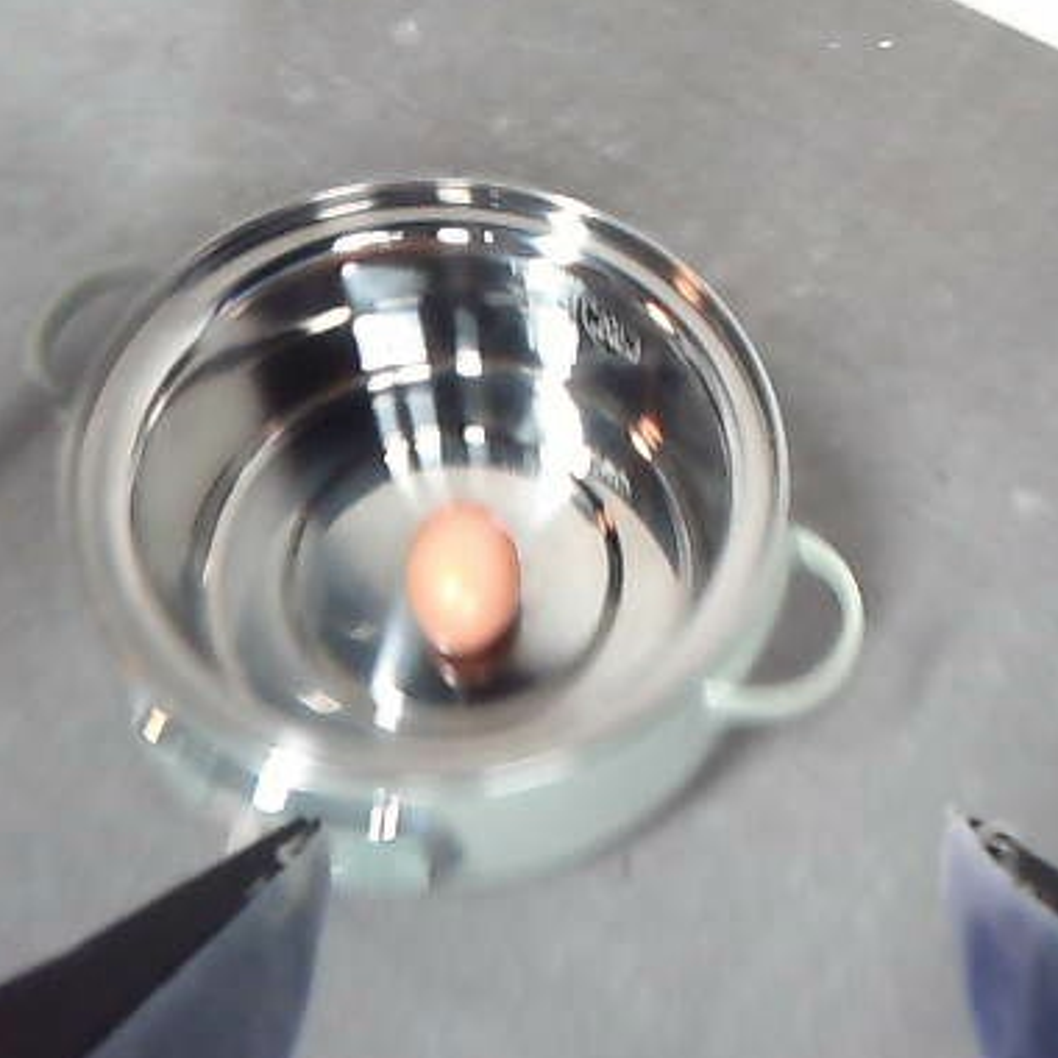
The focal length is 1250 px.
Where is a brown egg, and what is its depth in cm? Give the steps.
Location: (463, 580)
Opposite edges: (463, 502), (463, 658)
Apparent span = 658 − 502 = 156 px
Real span ≈ 5.8 cm
Distance from the camera = focal length × real span / apparent span = 1250 × 5.8 / 156 = 46.5 cm
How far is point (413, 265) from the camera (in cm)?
44.4
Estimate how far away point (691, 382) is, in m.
0.448
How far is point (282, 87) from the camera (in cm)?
64.1
